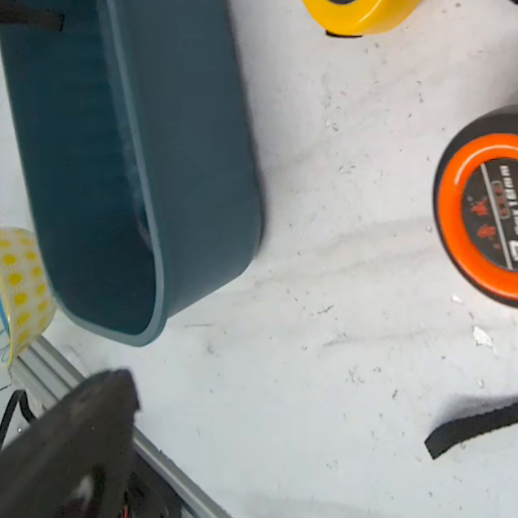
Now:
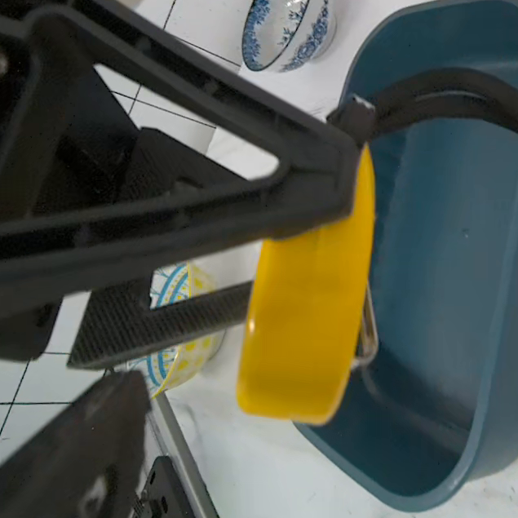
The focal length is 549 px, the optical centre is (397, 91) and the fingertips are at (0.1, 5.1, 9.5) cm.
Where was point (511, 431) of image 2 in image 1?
[222, 231]
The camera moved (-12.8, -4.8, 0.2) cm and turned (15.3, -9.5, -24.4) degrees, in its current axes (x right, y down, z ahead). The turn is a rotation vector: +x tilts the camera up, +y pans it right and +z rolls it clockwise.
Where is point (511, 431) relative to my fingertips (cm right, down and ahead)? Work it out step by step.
Match in image 1: (222, 231)
Lens distortion: small
With the camera's turn undone = (222, 231) rotated by (-15.3, 9.5, 24.4) degrees = (230, 313)
Parallax in x = 230 - 511 = -281 px
Pixels from centre = 230 - 397 = -167 px
Depth = (focal length * move right - pixels from centre * move ahead) / parallax = (549 * (-12.8) - (-167) * 0.2) / (-281) = (-7027.2 - (-33.4)) / (-281) = -6993.8 / (-281) = 24.9 cm
Right of the camera ≈ 5.2 cm
Down from the camera ≈ 14.4 cm
From the fingertips = (right, down, depth) - fingertips = (5.2, 14.4, 24.9) - (0.1, 5.1, 9.5) = (5.1, 9.3, 15.4) cm
Would closing now pinch that exact spot? no
